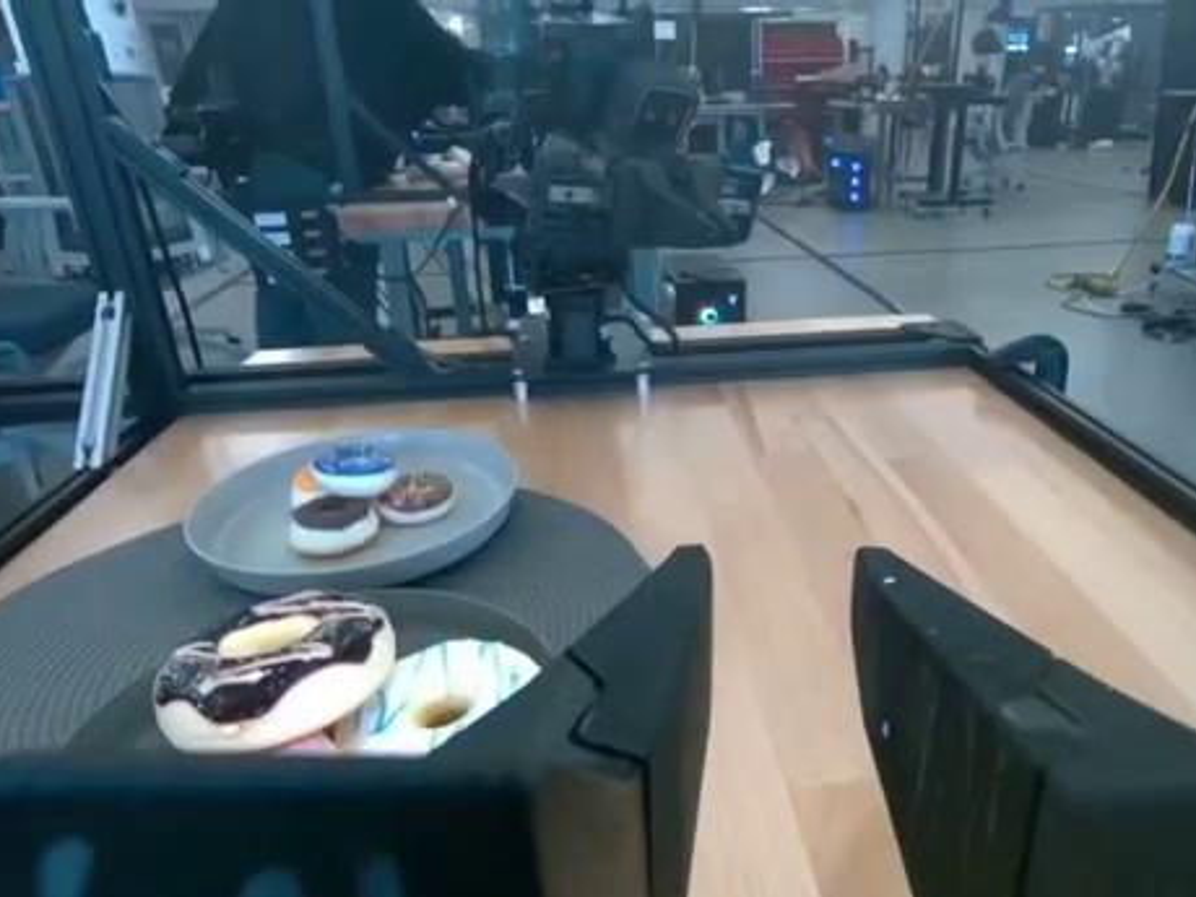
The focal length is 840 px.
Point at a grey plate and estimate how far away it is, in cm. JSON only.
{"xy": [237, 523], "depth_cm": 51.8}
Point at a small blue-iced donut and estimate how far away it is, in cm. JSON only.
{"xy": [352, 471], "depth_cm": 50.3}
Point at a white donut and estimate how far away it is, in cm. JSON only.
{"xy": [456, 677], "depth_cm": 33.7}
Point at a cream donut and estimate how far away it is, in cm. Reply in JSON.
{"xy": [256, 687], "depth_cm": 28.0}
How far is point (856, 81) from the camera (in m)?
4.678
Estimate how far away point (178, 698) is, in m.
0.282
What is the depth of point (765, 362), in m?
0.778
